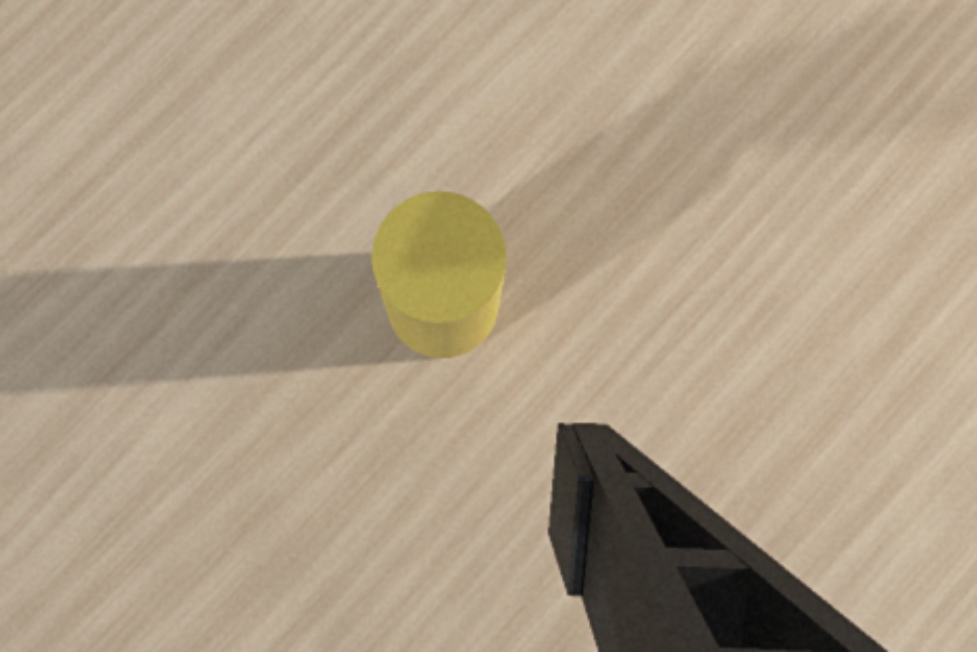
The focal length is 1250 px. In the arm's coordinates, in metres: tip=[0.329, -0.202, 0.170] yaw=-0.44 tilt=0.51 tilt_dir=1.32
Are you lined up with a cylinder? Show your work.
Cylinder: at (440, 271)
Spot straight below the gripper: (323, 490)
Offset right in the picture ≈ 0.023 m
Offset up in the picture ≈ 0.035 m
Picture right, in the arm's axes = (cos(yaw), sin(yaw)) = (cos(-0.44), sin(-0.44)) = (0.905, -0.426)
Picture up, in the arm's axes = (-sin(yaw), cos(yaw)) = (0.426, 0.905)
Move = offset right × picture right + offset up × picture up = 0.023 × (0.905, -0.426) + 0.035 × (0.426, 0.905) = (0.036, 0.022) m
Goal = tip + move = (0.329, -0.202) + (0.036, 0.022) = (0.365, -0.180) m
Distance to move = √(0.036² + 0.022²) = 0.042 m
Lined up (within 0.02 m)? 0.042 ≥ 0.02, so no
